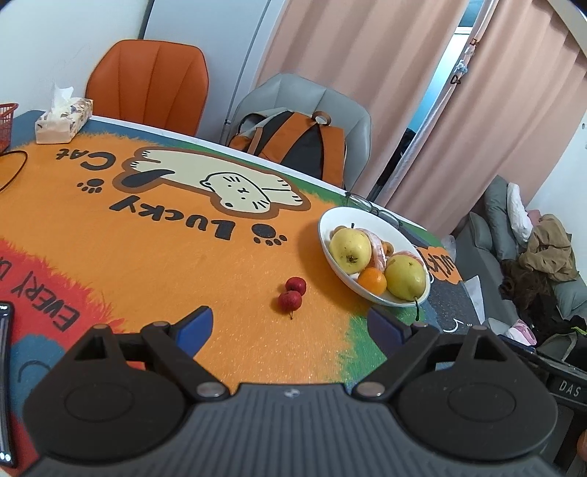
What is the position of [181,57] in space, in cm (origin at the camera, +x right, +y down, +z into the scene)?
(-41.8, -71.9, 80.2)

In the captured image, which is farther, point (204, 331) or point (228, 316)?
point (228, 316)

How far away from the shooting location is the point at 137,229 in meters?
0.309

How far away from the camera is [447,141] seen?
148.7 cm

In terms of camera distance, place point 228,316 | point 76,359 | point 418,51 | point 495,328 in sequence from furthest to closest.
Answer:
point 418,51 > point 495,328 > point 228,316 > point 76,359

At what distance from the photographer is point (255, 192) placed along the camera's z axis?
46.7cm

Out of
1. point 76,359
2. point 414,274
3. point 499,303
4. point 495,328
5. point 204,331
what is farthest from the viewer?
point 499,303

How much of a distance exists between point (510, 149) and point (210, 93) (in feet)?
6.834

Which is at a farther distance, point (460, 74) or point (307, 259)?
point (460, 74)

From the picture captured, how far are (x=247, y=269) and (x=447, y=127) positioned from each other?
1703 mm

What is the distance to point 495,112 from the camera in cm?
129.6

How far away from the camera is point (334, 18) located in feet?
3.572

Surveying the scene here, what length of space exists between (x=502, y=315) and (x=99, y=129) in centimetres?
203.4

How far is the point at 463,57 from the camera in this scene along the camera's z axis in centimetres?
110.4

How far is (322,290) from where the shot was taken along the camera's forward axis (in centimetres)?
35.8

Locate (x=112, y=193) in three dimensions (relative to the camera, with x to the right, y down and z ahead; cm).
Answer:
(-26.1, -7.5, 33.3)

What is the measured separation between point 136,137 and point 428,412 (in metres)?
0.603

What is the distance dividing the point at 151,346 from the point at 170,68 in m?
1.097

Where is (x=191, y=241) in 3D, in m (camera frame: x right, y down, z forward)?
(-0.127, -0.004, 0.332)

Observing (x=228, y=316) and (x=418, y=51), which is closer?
(x=228, y=316)

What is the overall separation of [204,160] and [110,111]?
667 mm

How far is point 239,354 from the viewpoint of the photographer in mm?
250

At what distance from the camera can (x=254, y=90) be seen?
81.0cm
